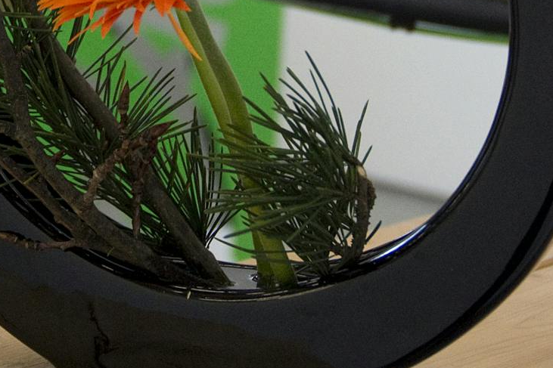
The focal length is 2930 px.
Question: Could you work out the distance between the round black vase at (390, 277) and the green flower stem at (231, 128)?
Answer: It comes to 8.3 cm.

